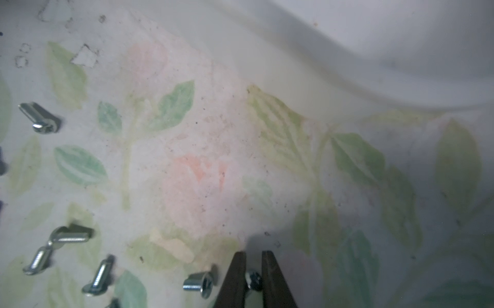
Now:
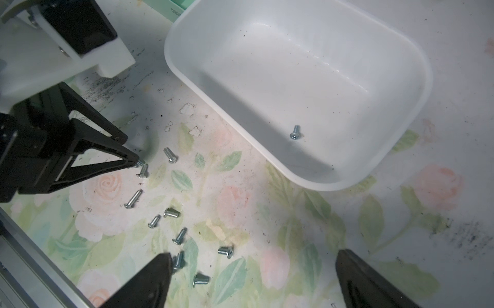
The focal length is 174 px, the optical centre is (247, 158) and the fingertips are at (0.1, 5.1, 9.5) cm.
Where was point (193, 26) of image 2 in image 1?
out of view
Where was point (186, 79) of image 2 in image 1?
out of view
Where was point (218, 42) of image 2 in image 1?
out of view
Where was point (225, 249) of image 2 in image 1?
[196, 279]
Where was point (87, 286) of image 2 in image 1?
out of view
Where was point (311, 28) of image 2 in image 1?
out of view
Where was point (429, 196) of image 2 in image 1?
out of view
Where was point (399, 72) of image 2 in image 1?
out of view
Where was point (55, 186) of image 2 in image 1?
out of view
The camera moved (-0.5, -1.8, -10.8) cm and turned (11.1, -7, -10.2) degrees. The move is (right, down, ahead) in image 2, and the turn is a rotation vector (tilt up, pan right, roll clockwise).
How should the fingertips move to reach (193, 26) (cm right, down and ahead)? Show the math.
In image 1: out of view, so can't triangulate
Estimated depth ≈ 21.1 cm
Right of the camera ≈ -6.7 cm
Down from the camera ≈ -15.0 cm
Offset = (right, down, depth) − fingertips = (-6.7, -15.0, 21.1) − (0.1, 5.1, 9.5) = (-6.8, -20.1, 11.6) cm
Between the fingers? no
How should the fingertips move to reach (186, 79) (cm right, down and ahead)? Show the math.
In image 1: out of view, so can't triangulate
Estimated depth ≈ 17.7 cm
Right of the camera ≈ -6.3 cm
Down from the camera ≈ -7.6 cm
Offset = (right, down, depth) − fingertips = (-6.3, -7.6, 17.7) − (0.1, 5.1, 9.5) = (-6.4, -12.7, 8.2) cm
Between the fingers? no
